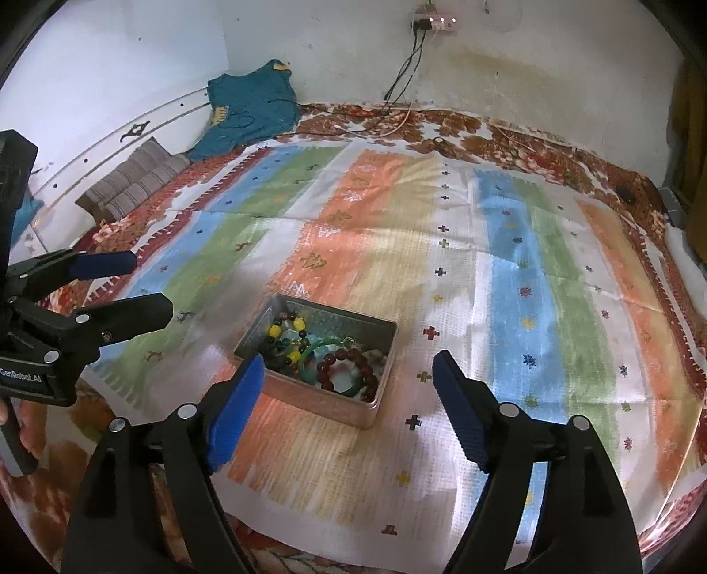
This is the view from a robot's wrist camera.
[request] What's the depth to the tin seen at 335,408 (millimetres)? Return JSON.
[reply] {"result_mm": 224}
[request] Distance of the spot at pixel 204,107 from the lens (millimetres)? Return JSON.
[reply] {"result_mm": 884}
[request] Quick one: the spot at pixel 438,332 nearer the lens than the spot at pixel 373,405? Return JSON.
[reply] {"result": false}
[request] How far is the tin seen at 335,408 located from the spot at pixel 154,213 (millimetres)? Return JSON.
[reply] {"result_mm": 683}
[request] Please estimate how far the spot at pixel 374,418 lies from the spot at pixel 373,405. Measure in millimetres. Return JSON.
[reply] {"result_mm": 40}
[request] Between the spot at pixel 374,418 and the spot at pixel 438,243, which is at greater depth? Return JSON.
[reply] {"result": "spot at pixel 438,243"}
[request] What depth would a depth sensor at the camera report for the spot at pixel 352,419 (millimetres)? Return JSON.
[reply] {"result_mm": 230}
